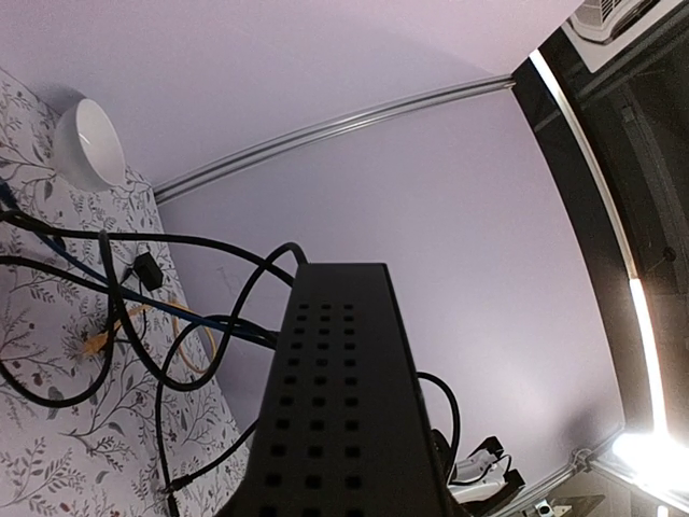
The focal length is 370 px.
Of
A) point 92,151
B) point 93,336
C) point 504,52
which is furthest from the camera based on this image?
point 504,52

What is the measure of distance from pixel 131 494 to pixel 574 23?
2.49m

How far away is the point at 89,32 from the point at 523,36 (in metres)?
0.80

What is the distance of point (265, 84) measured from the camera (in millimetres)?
549

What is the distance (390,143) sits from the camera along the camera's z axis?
825 millimetres

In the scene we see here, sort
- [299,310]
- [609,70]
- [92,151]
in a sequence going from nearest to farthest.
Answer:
[299,310], [92,151], [609,70]

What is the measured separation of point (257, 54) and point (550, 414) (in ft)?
3.33

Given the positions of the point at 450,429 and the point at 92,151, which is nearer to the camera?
the point at 92,151

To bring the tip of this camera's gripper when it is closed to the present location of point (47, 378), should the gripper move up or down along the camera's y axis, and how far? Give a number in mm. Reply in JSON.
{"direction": "down", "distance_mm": 55}

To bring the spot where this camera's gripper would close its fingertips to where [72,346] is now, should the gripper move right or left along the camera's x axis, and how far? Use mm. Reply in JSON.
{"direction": "left", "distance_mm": 263}

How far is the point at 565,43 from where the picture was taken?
1762 millimetres

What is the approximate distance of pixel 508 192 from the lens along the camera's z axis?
0.84 m

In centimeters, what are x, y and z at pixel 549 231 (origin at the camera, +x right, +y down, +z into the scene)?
(53.9, -5.8, 84.5)

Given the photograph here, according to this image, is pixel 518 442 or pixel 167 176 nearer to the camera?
pixel 167 176

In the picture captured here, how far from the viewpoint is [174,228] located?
2.483 ft

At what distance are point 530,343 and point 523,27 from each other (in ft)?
2.38

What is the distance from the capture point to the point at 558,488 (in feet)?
2.41

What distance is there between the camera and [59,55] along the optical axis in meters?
0.28

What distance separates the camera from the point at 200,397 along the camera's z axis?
0.55 metres

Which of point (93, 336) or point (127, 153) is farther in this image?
point (127, 153)

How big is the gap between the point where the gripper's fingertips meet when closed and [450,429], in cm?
78.2

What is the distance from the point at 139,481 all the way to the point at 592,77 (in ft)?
8.37

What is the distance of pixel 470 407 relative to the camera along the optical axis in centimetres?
77.0

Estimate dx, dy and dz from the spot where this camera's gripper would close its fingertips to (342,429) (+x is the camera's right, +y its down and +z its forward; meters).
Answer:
(0.000, -0.024, -0.040)

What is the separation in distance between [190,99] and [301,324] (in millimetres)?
541

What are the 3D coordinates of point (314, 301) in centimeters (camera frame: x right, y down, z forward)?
(-0.6, 1.1, 8.8)

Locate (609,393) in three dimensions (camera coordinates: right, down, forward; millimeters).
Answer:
(763, 399, 797)
